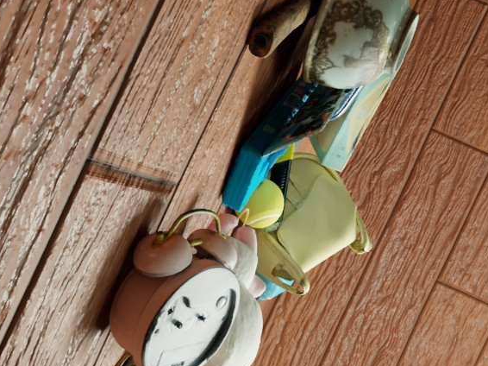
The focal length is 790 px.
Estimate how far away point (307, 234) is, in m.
1.101
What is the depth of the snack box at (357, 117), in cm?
120.7
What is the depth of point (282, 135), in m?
0.952
